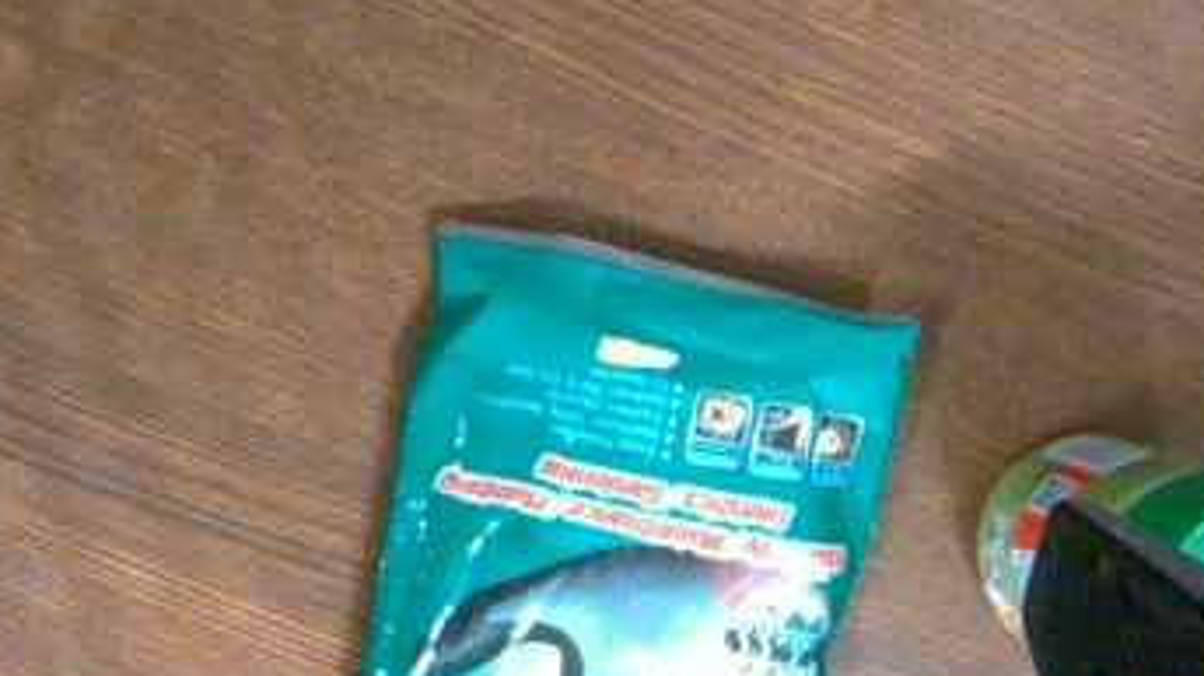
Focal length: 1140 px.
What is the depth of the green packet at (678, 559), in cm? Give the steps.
Physical size ≈ 12.9 cm
Edges: (392, 505), (849, 592)
Size in pixels = √((849 - 392)² + (592 - 505)²) = 465 px
Depth = focal length · physical size / size in pixels = 1140 · 12.9 / 465 = 31.6 cm
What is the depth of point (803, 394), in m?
0.314
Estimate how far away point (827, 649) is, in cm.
31.3
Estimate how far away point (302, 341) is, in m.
0.333
